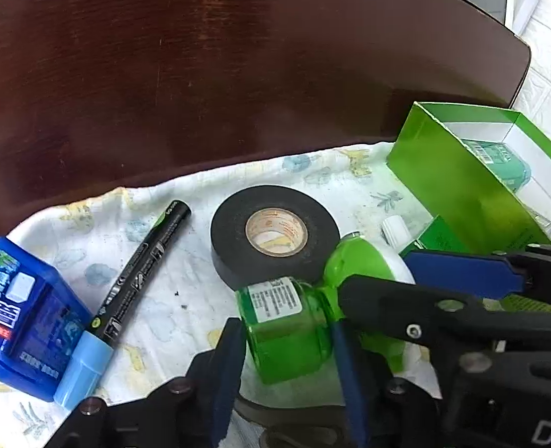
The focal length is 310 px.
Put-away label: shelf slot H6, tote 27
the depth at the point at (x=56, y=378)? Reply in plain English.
Somewhere near 11 centimetres.
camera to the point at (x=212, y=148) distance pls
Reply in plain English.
About 19 centimetres.
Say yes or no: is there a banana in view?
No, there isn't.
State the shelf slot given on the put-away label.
The shelf slot on the label is H6.
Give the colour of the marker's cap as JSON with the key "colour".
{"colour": "light blue"}
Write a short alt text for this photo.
Robot gripper over a cluttered patterned cloth
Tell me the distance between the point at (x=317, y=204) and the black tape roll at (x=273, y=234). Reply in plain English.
Roughly 4 centimetres in a straight line.
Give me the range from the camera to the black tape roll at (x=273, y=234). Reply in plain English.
Roughly 18 centimetres.
